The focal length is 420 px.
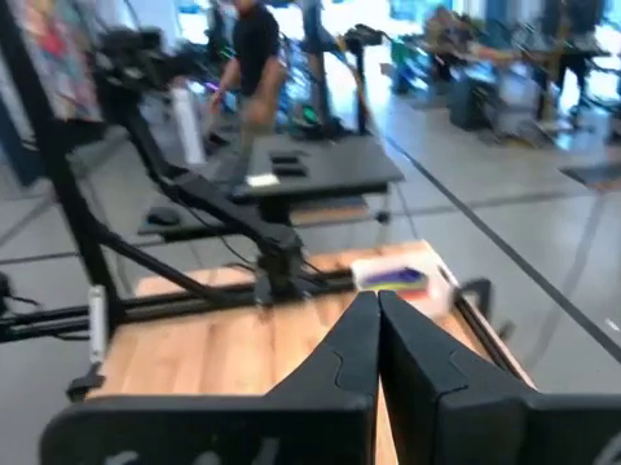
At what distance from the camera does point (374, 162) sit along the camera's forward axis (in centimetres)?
130.8

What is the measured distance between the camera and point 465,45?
523.7 centimetres

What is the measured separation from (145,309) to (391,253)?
1.970ft

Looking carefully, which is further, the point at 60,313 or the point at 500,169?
the point at 500,169

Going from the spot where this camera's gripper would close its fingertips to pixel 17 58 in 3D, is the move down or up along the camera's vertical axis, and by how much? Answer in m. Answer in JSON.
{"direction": "up", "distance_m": 0.287}

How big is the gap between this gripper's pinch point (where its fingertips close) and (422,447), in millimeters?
44

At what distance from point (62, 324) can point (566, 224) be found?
3120 millimetres

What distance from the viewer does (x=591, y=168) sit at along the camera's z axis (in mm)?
3777

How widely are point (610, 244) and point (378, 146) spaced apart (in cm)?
215.0

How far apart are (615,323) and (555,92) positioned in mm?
3507

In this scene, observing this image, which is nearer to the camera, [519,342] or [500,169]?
[519,342]

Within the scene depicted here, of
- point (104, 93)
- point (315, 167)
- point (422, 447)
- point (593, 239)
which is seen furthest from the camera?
point (593, 239)

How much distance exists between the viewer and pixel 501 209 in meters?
3.184

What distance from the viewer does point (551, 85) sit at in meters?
4.532

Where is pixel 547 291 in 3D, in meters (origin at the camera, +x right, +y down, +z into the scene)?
(1.341, 0.332, 2.271)

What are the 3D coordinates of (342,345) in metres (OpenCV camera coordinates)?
(0.006, 0.020, 0.073)

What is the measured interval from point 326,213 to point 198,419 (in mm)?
3179

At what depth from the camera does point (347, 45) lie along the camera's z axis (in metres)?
1.293

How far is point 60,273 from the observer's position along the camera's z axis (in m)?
2.639

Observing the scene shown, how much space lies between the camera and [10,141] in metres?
3.903

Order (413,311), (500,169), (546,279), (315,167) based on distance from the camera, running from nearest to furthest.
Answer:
(413,311) → (315,167) → (546,279) → (500,169)

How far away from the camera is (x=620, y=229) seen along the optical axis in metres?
2.782

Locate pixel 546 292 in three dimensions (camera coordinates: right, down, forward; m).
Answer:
(1.334, 0.340, 2.273)

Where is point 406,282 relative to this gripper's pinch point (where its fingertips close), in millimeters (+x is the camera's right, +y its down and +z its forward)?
(183, 85, 753)

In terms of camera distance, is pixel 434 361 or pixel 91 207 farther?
pixel 91 207

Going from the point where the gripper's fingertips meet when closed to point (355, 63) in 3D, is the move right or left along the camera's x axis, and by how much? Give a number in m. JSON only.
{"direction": "right", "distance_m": 0.134}

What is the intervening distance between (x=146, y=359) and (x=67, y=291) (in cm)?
193.1
